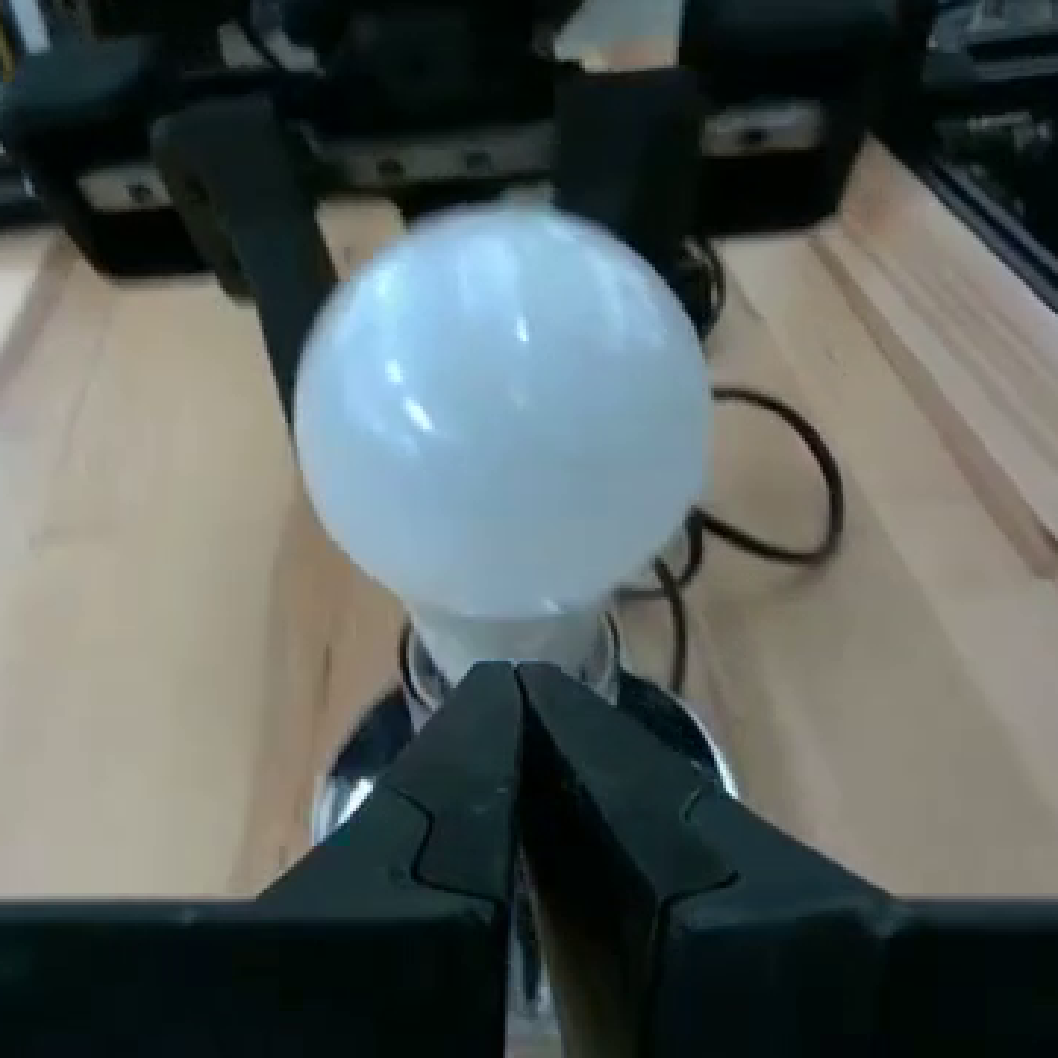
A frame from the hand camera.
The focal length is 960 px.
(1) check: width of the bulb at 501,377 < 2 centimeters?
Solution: No.
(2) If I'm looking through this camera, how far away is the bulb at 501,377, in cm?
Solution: About 11.6 centimeters.
